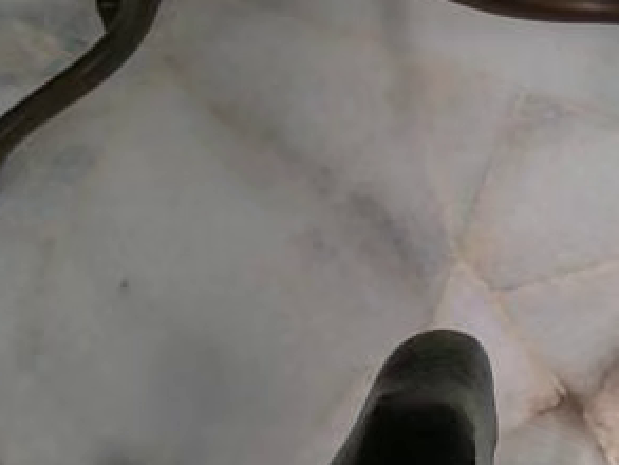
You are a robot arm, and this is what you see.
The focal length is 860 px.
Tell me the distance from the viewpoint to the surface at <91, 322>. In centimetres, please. Close to 71.6 cm.
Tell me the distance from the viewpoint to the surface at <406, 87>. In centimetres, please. Close to 69.2 cm.
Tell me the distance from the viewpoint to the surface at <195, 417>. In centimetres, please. Close to 67.8 cm.
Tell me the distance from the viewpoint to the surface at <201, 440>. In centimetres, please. Close to 67.2 cm.
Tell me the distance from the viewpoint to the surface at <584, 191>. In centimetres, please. Close to 64.2 cm.
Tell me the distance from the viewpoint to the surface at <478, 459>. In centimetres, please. Close to 7.1 cm.
